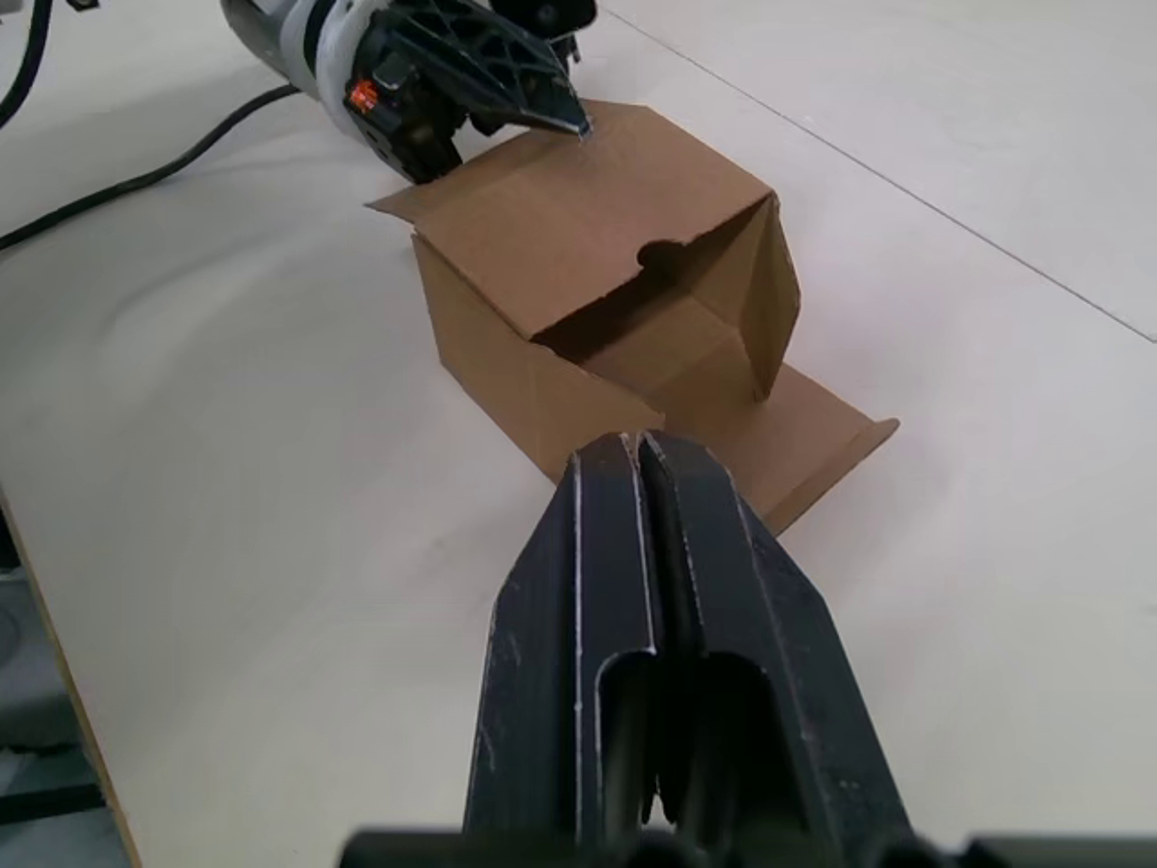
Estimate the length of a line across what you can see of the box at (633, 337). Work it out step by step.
Physical span: about 11.3 cm
Endpoints: (490, 414), (787, 255)
Span in pixels = sqrt((787 - 490)^2 + (414 - 255)^2) = 337 px
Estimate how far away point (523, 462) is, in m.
0.254
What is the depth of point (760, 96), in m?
0.386
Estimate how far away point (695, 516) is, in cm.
7.2
